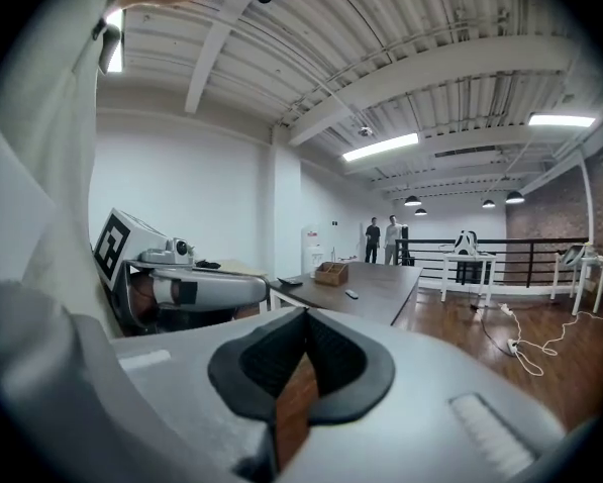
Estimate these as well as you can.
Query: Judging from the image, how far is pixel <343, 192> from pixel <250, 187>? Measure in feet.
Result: 8.5 feet.
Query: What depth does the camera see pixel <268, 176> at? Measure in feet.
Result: 7.8 feet.
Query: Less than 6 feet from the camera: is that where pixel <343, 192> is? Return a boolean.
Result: False
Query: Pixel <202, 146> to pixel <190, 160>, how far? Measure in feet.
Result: 0.9 feet.
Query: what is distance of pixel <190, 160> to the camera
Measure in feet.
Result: 5.3 feet.
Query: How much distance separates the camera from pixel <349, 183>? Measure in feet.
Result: 13.4 feet.
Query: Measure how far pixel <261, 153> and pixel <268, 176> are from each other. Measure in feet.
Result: 1.4 feet.
